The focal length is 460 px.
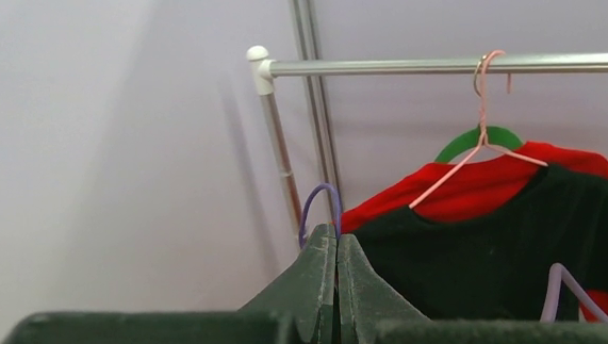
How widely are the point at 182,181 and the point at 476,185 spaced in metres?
0.388

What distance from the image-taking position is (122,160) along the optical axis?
57.1 centimetres

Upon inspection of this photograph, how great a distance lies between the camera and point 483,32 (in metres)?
0.642

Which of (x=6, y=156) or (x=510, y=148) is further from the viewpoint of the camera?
(x=510, y=148)

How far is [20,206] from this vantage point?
483 mm

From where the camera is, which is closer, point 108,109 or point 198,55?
point 108,109

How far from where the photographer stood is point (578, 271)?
0.590 m

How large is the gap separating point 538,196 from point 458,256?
0.125 metres

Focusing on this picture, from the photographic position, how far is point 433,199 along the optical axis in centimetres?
51.4

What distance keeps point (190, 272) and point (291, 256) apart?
9.70 inches

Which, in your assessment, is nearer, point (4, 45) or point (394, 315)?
point (394, 315)

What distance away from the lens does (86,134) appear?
1.739ft

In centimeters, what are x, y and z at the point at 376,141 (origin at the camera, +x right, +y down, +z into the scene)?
(13.3, -5.6, 83.5)

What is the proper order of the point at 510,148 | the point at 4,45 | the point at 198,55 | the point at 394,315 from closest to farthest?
the point at 394,315
the point at 4,45
the point at 510,148
the point at 198,55

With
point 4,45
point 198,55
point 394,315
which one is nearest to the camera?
point 394,315

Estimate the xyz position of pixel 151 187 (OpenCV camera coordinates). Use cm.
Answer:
(-19.5, 2.1, 60.8)

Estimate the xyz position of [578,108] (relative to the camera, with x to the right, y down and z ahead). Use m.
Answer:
(0.382, -0.089, 0.610)

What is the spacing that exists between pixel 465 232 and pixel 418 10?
35.0 cm

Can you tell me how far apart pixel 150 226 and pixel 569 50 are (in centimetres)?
60.2

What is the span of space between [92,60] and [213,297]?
38.6 centimetres

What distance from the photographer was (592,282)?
0.606 m

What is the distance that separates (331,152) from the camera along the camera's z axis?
89.9 cm

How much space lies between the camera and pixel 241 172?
0.738 m
